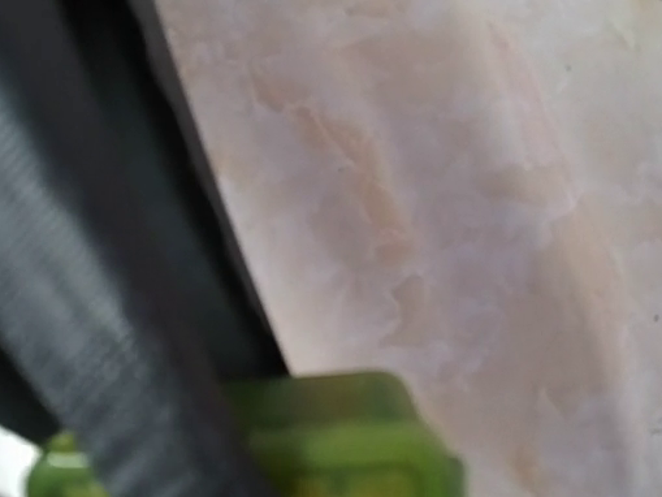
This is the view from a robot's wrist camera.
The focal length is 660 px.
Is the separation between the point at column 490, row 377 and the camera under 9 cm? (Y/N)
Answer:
N.
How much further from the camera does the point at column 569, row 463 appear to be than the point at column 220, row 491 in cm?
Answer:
~15.1 cm.
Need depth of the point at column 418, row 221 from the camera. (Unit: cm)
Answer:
~20.6 cm.
